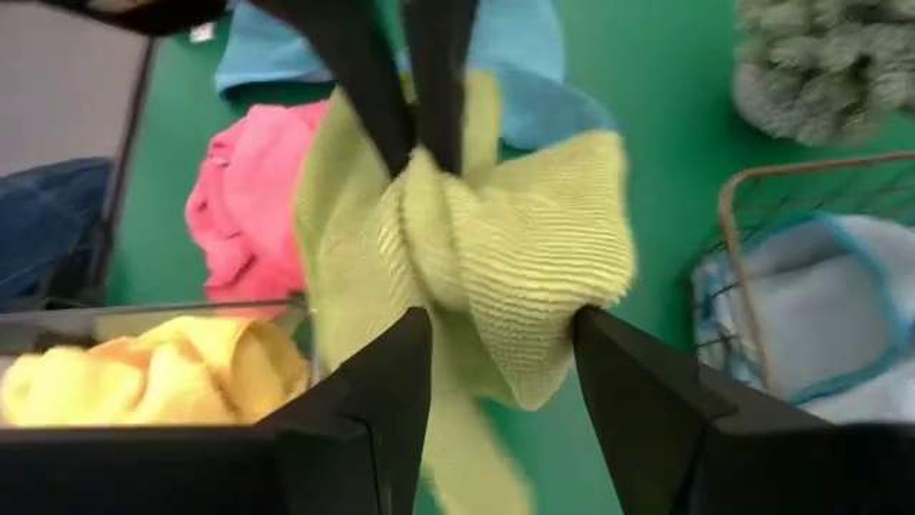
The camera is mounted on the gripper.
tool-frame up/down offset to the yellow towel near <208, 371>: down: 8.5 cm
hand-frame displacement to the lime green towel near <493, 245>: left: 0.1 cm, then up: 1.8 cm, then forward: 1.3 cm
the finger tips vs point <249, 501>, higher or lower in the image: higher
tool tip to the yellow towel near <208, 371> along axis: 11.1 cm
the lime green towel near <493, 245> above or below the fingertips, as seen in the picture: above
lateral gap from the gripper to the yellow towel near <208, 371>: left: 14.1 cm
